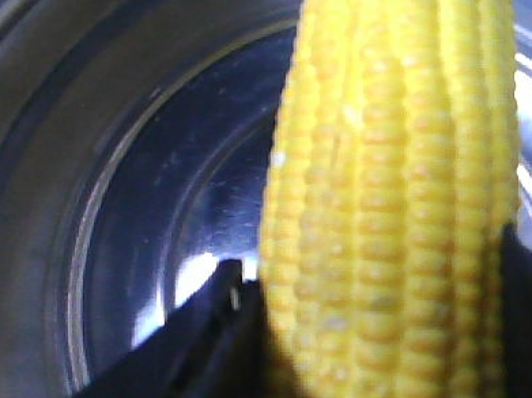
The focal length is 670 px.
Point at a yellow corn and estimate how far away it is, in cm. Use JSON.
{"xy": [389, 197], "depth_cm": 9.7}
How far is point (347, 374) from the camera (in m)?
0.09
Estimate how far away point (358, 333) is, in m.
0.09
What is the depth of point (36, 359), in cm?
19.0
